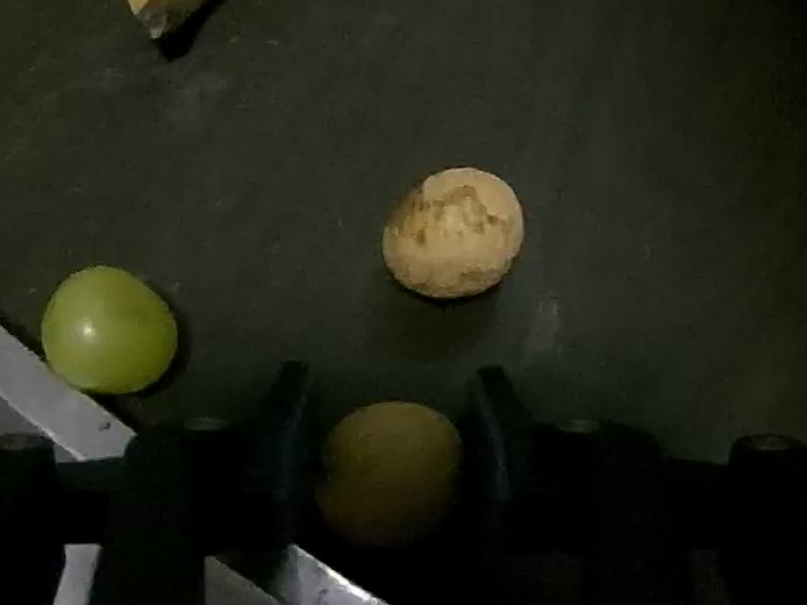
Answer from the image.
Cutting a strip off one side of this photo to lose the green grape near column 108, row 328 but keep the small brown fruit near column 388, row 470, which side should I cut, right or left?
Left

For someone standing across from the camera and looking straight back at it, is the small brown fruit near column 388, row 470 to the right or left of the green grape near column 108, row 328?
Left

